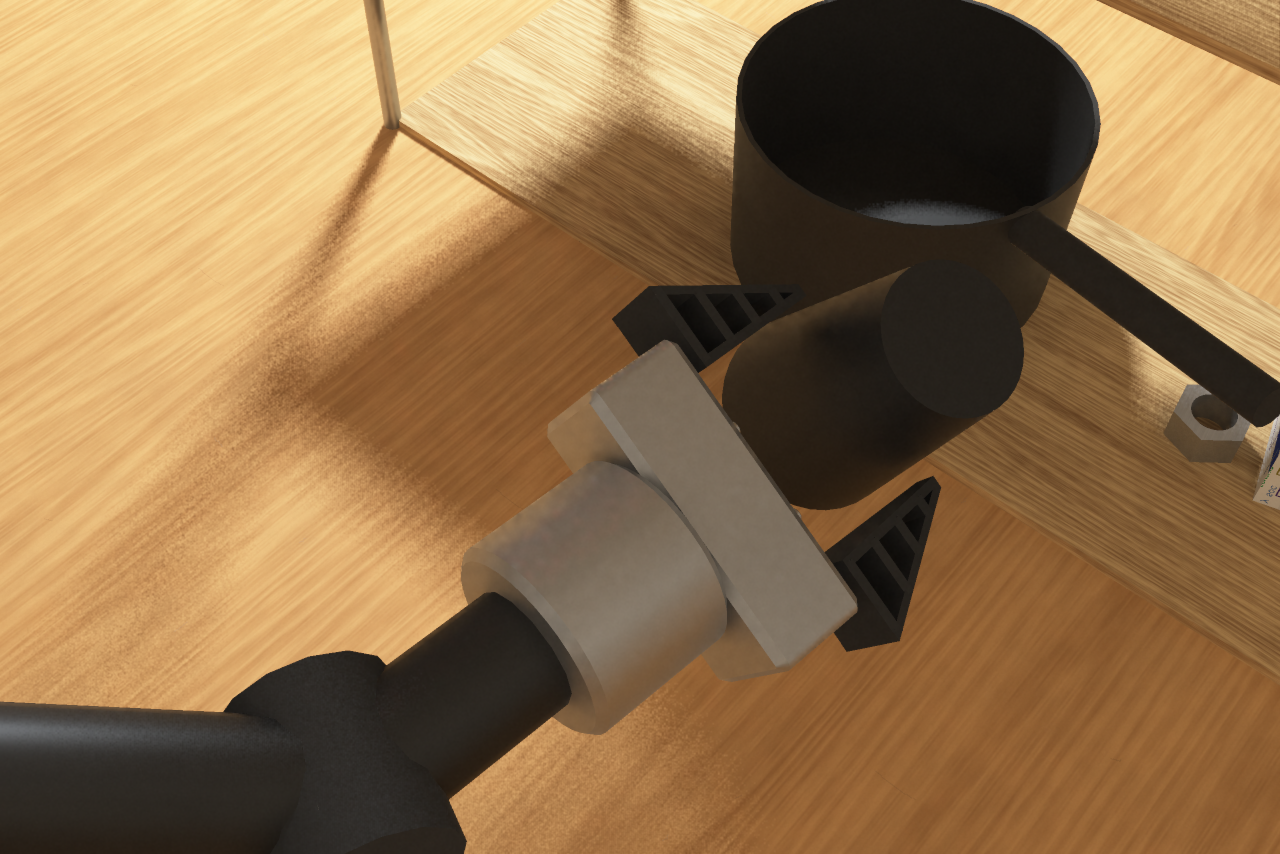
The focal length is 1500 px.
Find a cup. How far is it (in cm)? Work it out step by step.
Position in the image: (873, 380)
Opposite edges: (828, 299), (931, 452)
Apparent span = √((931 − 828)² + (452 − 299)²) = 184 px
Physical span ≈ 6.2 cm
Depth = focal length × physical span / apparent span = 1500 × 6.2 / 184 = 50.5 cm
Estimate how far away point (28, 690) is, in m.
0.739
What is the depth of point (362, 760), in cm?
40.6
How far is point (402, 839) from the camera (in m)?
0.399
